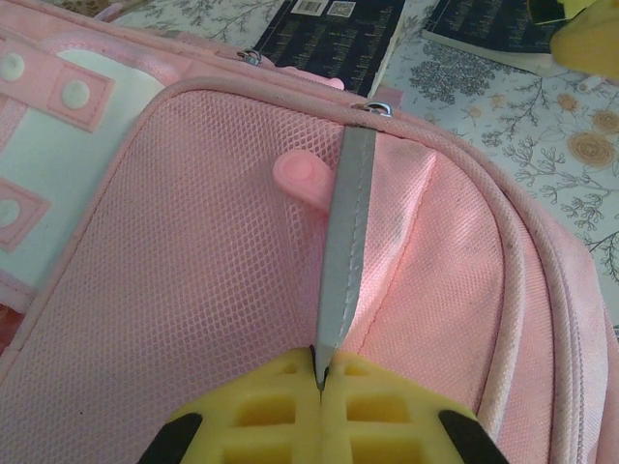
How wide does the hand have to open to take the grey strap at column 347, row 243?
Answer:
0.010 m
Work out how far the grey strap at column 347, row 243 is from the camera's viewpoint.
Answer:
0.104 m
